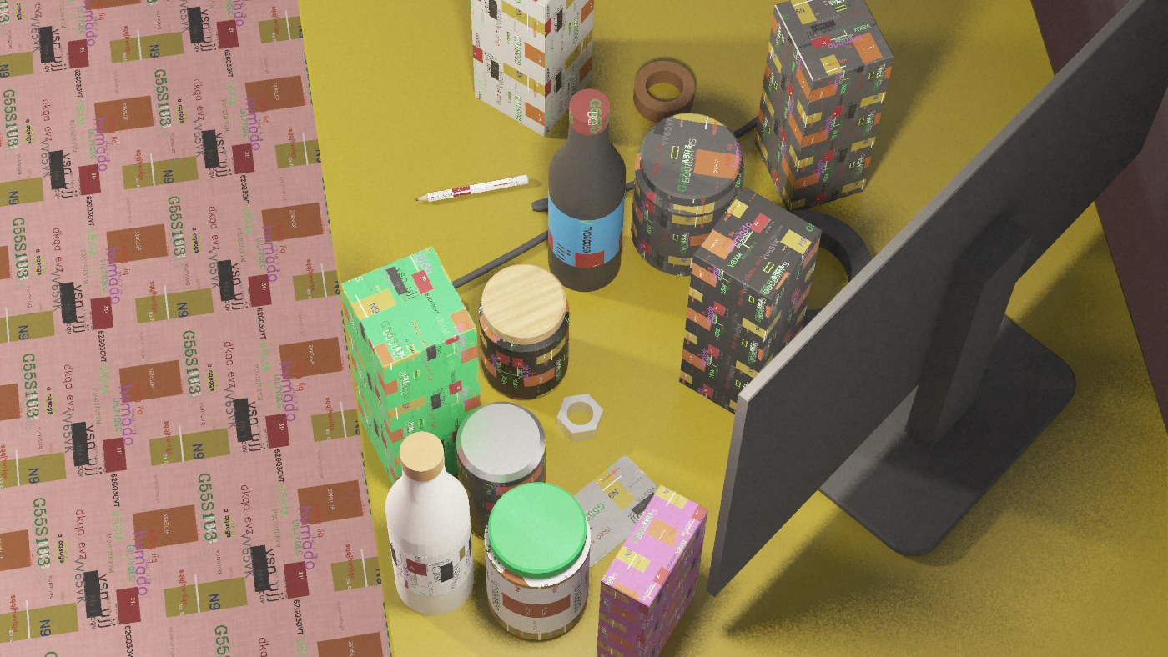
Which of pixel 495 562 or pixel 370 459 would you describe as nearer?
pixel 495 562

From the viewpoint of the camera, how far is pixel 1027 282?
198.3 centimetres

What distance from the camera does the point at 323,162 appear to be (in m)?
2.027

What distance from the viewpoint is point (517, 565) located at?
1.716m

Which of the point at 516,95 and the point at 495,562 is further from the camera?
the point at 516,95

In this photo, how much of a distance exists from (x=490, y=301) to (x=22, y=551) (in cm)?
120.6

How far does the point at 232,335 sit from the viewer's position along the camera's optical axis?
2995mm

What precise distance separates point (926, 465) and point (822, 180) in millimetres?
255

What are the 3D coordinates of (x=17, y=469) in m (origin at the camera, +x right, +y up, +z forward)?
(-0.681, -0.170, 2.905)

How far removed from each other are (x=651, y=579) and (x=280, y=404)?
4.391 ft

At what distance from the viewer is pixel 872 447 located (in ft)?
6.233

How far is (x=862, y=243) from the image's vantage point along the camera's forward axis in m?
1.970

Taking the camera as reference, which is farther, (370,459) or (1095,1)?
(1095,1)

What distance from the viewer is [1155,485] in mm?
1899

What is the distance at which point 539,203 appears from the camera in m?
2.004

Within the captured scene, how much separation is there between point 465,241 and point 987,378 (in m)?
0.440

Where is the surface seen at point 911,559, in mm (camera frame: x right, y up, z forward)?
(253, -179, 1866)
